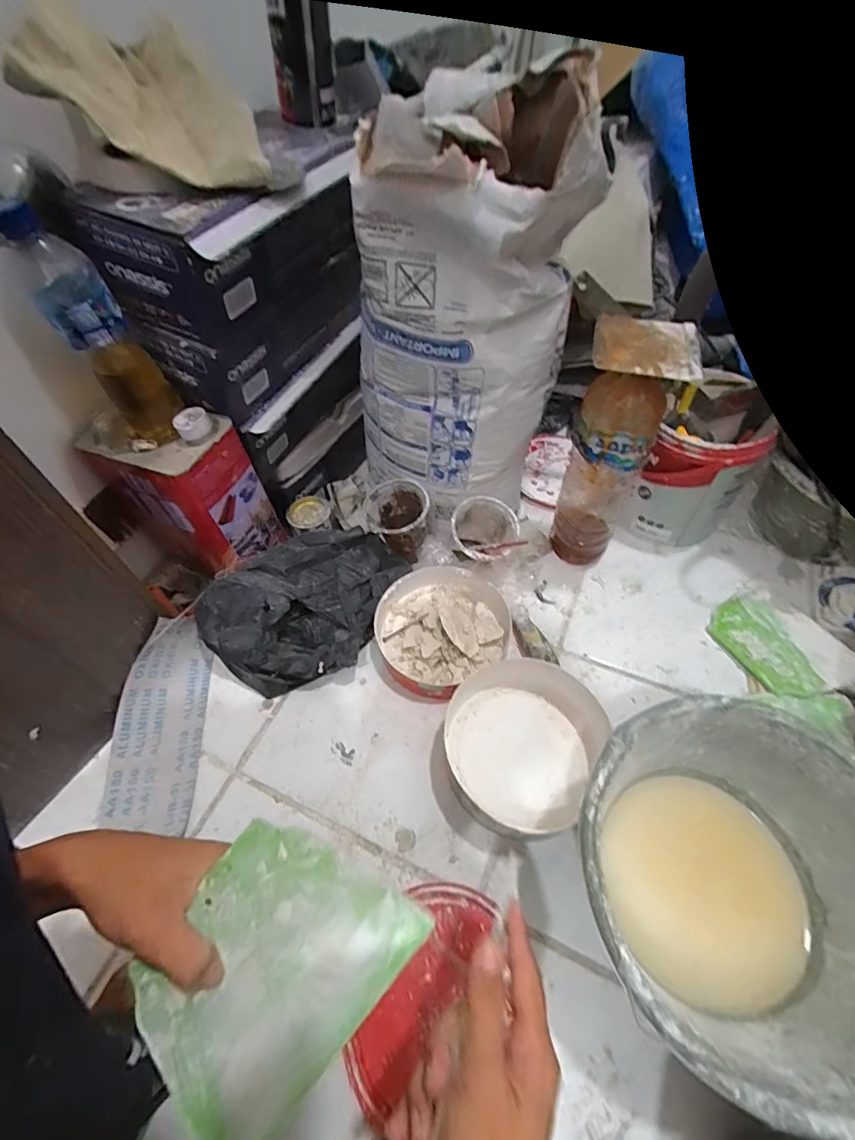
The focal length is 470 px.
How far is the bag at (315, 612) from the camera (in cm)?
63.0
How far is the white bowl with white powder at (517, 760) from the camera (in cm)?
52.1
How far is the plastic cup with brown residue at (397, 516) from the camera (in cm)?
66.0
